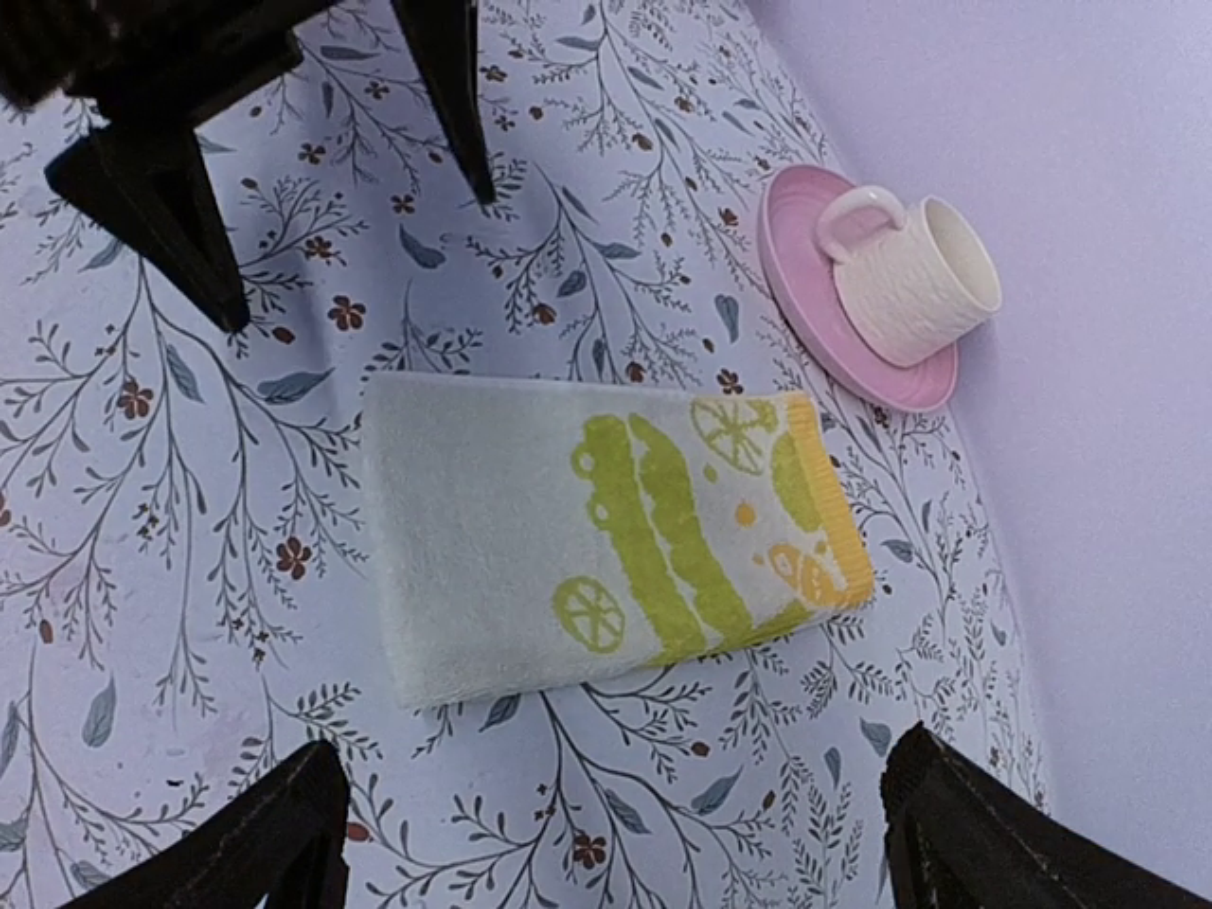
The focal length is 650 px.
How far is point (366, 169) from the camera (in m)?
0.279
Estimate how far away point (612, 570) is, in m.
0.259
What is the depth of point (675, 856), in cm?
24.2
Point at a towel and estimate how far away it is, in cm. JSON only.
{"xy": [570, 531], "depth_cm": 25.7}
